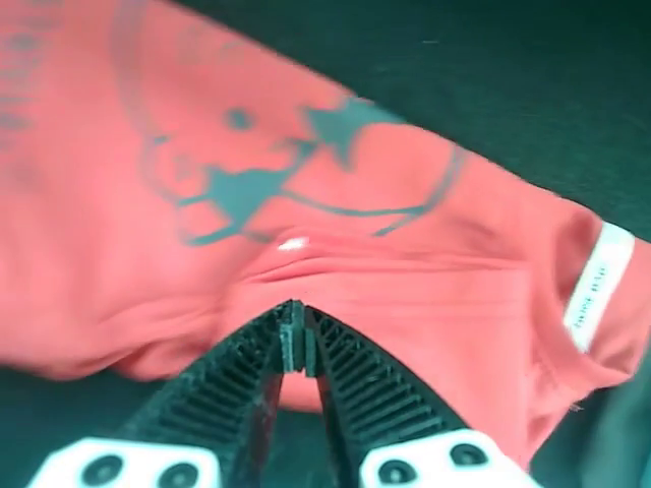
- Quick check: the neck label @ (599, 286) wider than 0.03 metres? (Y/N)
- N
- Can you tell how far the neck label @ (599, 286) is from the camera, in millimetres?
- Close to 180 millimetres.
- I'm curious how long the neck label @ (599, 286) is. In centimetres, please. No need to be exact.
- Somewhere around 5 centimetres.
